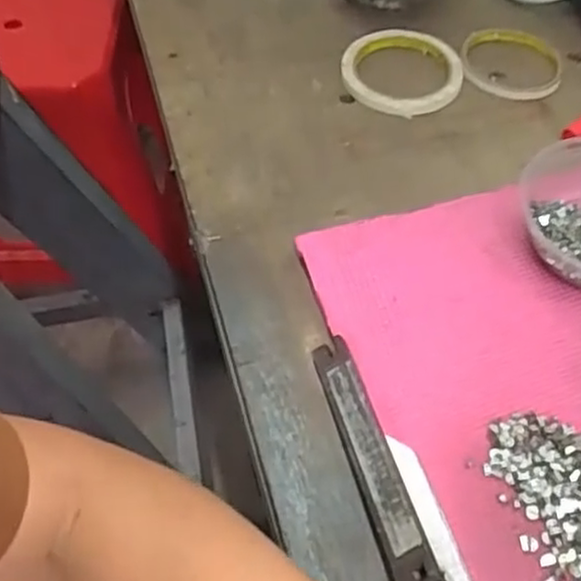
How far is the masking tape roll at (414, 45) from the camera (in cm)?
60.1
